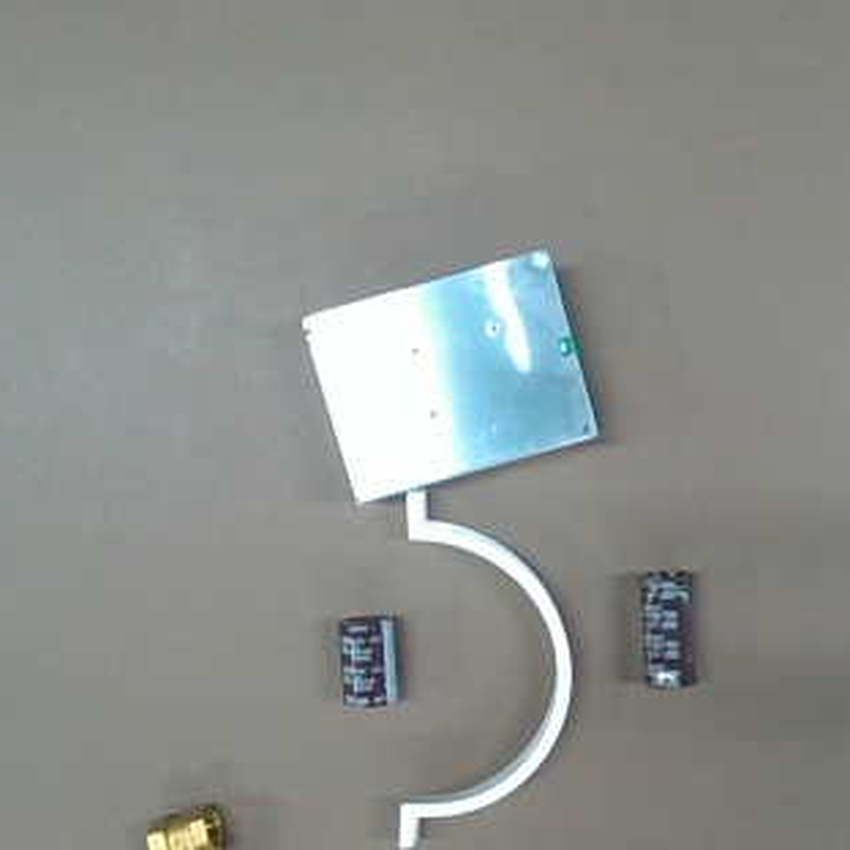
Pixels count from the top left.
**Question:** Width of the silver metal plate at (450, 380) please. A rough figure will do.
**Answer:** 13 cm

